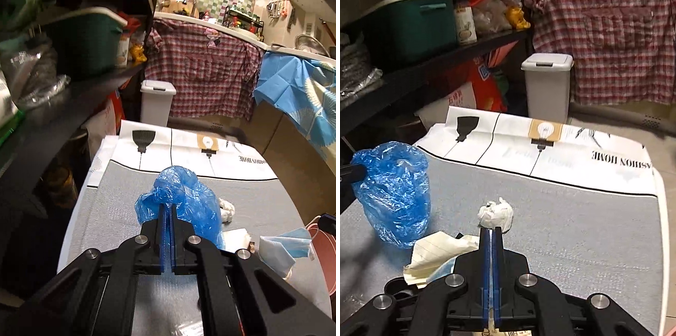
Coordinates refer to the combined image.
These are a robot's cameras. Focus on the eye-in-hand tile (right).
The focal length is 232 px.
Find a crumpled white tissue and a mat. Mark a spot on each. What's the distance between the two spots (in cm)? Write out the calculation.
Crumpled white tissue: at (496, 215), depth ≈ 27.7 cm
Mat: at (584, 233), depth ≈ 26.2 cm
Difference across the image ≈ 11.0 cm
Depth difference = 27.7 - 26.2 = 1.5 cm
Straight-line distance = √(difference across the image² + depth difference²) = √(11.0² + 1.5²) = 11.1 cm
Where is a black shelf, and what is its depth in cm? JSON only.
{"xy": [414, 76], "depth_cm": 42.3}
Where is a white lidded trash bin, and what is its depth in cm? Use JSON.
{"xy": [548, 87], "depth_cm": 85.7}
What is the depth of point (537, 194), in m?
0.326
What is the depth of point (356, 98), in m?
0.329
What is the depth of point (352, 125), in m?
0.326
